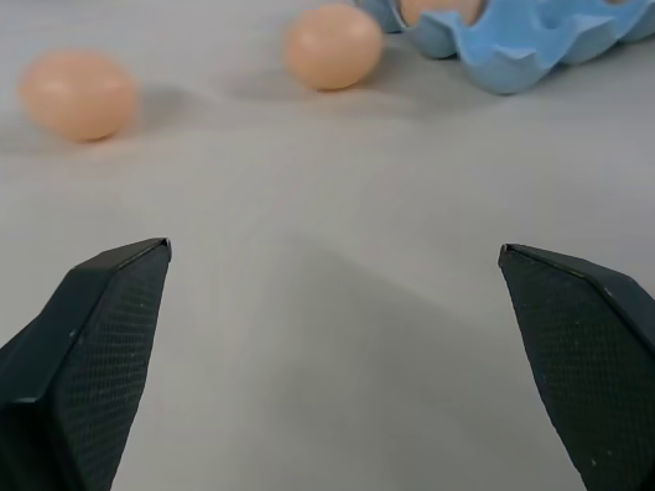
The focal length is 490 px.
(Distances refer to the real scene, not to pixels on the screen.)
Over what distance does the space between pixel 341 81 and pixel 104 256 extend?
0.169 metres

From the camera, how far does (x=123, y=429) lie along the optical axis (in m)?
0.077

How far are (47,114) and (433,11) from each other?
0.184m

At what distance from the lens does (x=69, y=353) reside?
2.34 inches

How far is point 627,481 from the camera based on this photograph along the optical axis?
0.067 metres

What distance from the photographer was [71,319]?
0.063 m

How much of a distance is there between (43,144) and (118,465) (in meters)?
0.174

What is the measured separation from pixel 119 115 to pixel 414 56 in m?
0.147

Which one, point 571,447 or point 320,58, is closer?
point 571,447

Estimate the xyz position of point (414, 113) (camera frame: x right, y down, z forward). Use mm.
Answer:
(38, -58, 215)

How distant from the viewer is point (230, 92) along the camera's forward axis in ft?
0.755

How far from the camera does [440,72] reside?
0.238 metres

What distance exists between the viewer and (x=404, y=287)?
13.7 cm

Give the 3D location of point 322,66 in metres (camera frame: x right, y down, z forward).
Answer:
(-0.002, -0.082, 0.221)

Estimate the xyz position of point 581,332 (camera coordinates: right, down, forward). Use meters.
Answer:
(0.039, 0.013, 0.077)

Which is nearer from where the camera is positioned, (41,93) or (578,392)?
(578,392)

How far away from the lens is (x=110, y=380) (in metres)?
0.070

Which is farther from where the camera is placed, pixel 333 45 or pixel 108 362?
pixel 333 45

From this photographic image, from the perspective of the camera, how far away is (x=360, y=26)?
215 mm

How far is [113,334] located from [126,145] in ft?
0.500
